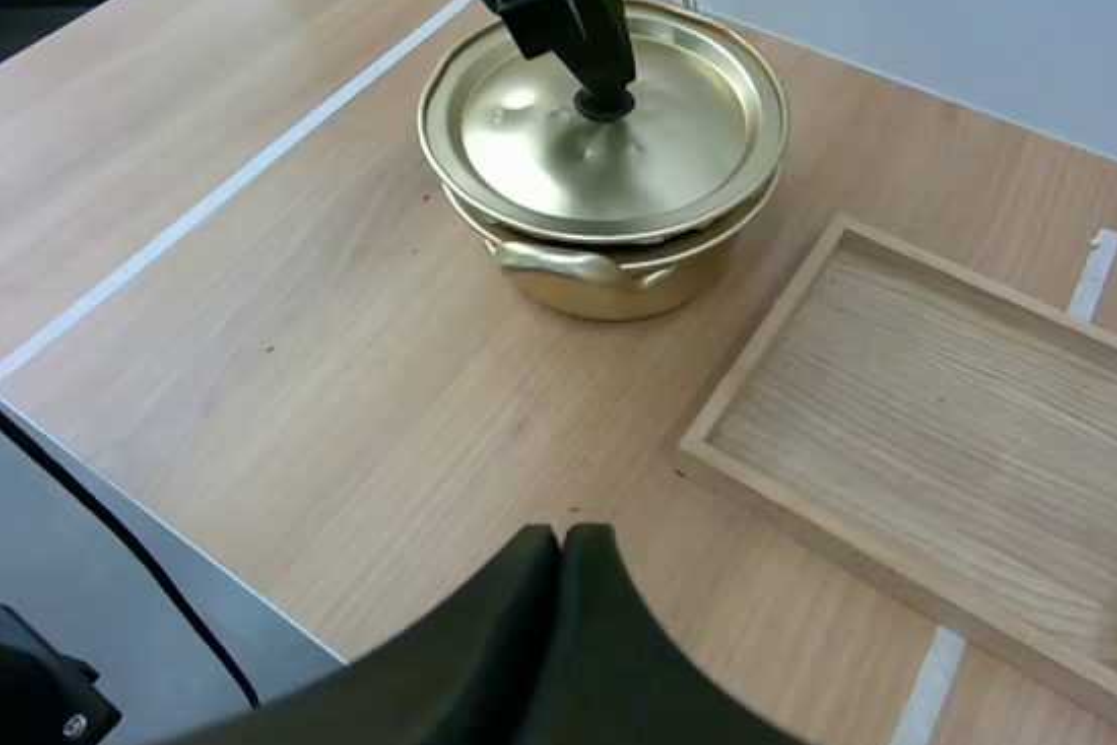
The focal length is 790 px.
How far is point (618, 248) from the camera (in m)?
0.333
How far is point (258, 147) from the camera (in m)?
0.475
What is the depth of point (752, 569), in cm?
33.1
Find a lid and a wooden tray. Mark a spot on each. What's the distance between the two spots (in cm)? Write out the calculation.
Lid: pixel (659, 173), depth ≈ 35.4 cm
Wooden tray: pixel (953, 437), depth ≈ 35.5 cm
Offset in the image plane ≈ 17.8 cm
Depth offset = 35.5 − 35.4 = 0.1 cm
Straight-line distance = √(offset in the image plane² + depth offset²) = √(17.8² + 0.1²) = 17.8 cm
